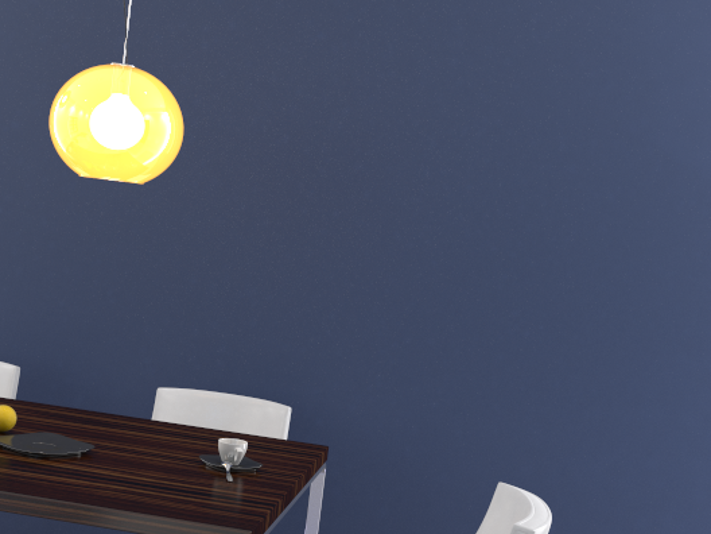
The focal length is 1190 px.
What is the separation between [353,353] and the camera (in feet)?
15.5

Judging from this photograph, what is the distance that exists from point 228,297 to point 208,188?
1.45ft

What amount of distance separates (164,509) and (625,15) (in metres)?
2.77

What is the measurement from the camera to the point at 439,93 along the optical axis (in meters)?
4.65

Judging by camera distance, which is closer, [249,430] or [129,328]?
[249,430]

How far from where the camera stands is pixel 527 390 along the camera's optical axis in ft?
15.2

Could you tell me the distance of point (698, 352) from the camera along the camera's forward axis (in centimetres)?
454

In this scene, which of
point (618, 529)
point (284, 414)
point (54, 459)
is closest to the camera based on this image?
point (54, 459)

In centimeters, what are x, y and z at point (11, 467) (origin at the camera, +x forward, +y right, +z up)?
(296, -86, -50)

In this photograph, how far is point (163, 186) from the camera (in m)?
4.80

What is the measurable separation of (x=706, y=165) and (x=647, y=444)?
1.08 metres

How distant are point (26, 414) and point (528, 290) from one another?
197cm

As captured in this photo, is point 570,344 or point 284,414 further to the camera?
point 570,344

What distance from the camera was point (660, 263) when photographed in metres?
4.55

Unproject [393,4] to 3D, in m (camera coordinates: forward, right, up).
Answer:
(4.67, 0.15, 1.01)

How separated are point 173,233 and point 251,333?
0.51 m

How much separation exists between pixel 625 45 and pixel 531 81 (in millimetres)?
373

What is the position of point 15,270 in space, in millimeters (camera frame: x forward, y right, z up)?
(4895, -1397, -15)

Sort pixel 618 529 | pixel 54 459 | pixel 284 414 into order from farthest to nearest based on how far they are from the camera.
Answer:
pixel 618 529, pixel 284 414, pixel 54 459

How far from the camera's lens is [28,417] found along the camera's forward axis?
3624 millimetres

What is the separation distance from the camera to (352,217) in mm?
4707

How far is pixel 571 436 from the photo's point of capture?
15.1ft
